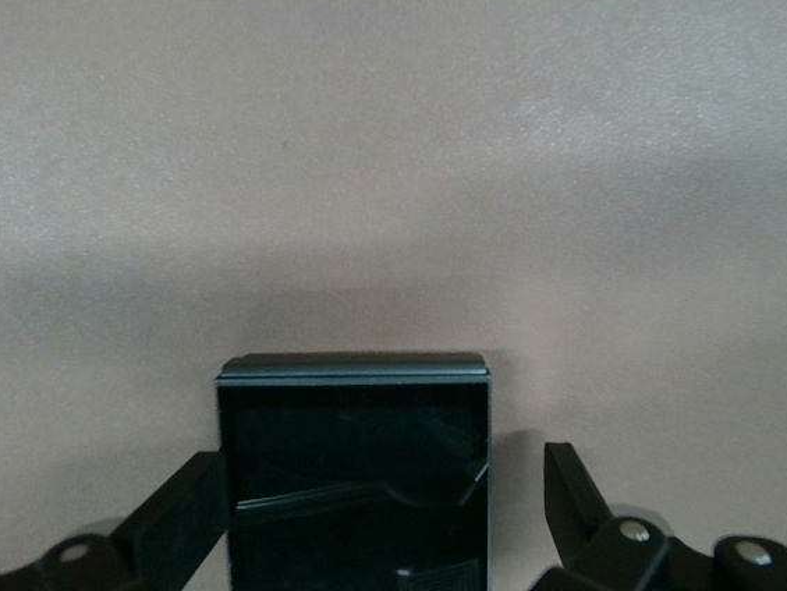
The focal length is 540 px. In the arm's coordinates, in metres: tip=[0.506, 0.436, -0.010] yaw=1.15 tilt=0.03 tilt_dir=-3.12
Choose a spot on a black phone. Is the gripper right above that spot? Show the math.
Black phone: at (355, 473)
Going straight down, the gripper lands at: (385, 455)
Error right in the picture ≈ -0.005 m
Error up in the picture ≈ 0.006 m (measured in the arm's xy plane; from this camera angle, the point appears below the landing spot)
Picture right, in the arm's axes = (cos(yaw), sin(yaw)) = (cos(1.15), sin(1.15)) = (0.408, 0.913)
Picture up, in the arm's axes = (-sin(yaw), cos(yaw)) = (-0.913, 0.408)
Move = error right · picture right + error up · picture up = -0.005 · (0.408, 0.913) + 0.006 · (-0.913, 0.408) = (-0.008, -0.002) m
Goal = tip + move = (0.506, 0.436) + (-0.008, -0.002) = (0.498, 0.434) m
Distance to move = √((-0.008)² + (-0.002)²) = 0.008 m
Lined up (within 0.02 m)? 0.008 < 0.02, so yes
